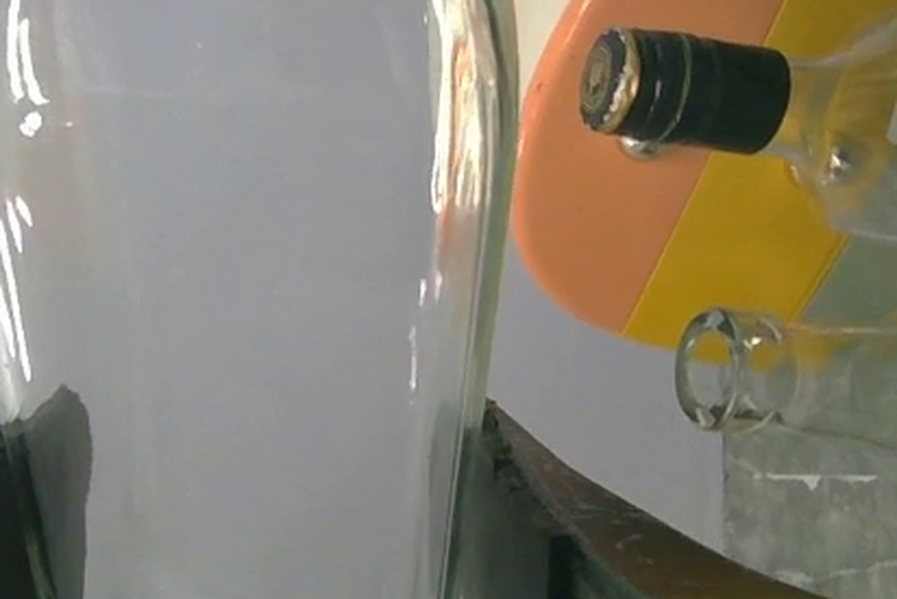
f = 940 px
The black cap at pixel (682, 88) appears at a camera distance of 240 millimeters.
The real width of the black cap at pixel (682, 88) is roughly 27 millimeters.
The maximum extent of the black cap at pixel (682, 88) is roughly 53 millimeters.
